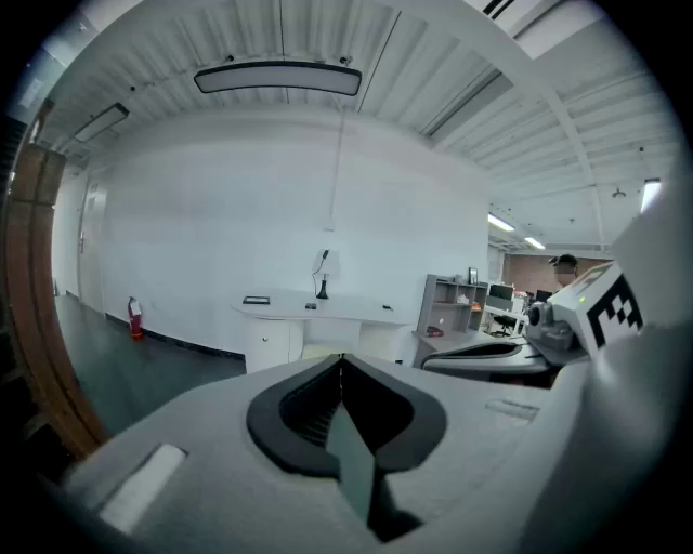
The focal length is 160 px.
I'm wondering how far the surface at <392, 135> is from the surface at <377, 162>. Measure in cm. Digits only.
43
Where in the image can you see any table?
<315, 314>
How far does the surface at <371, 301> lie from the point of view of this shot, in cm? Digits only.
134
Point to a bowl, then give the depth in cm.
not in view
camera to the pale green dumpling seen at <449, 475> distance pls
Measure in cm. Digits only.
no pale green dumpling visible
